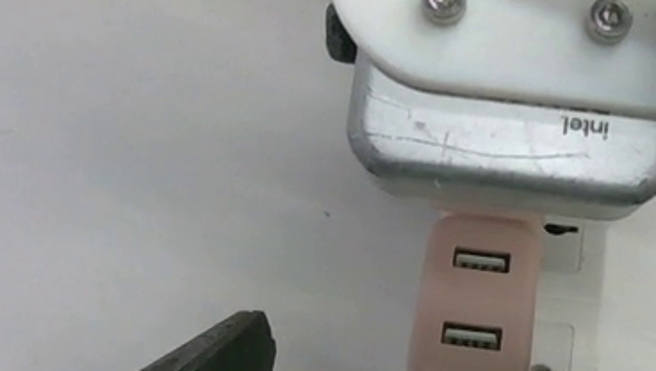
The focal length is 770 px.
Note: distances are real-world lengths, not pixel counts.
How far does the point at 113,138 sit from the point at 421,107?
22.8 centimetres

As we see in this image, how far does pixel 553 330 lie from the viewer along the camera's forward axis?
20.1cm

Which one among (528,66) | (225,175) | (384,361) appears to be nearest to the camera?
(528,66)

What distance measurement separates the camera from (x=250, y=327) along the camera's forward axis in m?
0.139

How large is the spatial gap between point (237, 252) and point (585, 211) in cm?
18.3

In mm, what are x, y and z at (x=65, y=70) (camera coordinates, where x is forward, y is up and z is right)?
(328, 44, -99)

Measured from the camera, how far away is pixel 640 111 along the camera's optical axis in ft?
0.283

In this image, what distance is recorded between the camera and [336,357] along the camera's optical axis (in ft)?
0.788

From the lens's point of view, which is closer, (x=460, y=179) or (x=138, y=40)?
(x=460, y=179)

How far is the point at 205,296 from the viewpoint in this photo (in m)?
0.260

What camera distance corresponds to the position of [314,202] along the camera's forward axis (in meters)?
0.275

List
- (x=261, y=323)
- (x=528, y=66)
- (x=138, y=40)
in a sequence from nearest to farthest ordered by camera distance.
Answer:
(x=528, y=66) → (x=261, y=323) → (x=138, y=40)

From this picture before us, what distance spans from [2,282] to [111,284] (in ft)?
0.115

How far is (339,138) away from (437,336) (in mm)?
141

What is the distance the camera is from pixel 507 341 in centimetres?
15.7

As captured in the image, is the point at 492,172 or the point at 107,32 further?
the point at 107,32

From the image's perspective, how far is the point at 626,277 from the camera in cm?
24.0

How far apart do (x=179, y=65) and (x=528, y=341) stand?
0.209m

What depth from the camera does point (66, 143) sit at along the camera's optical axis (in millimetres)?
306

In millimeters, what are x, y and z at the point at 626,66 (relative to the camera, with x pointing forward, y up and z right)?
(86, 14, 35)

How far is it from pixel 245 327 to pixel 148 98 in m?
0.193

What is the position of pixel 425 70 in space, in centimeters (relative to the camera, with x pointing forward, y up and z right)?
(9.1, 1.4, 1.2)
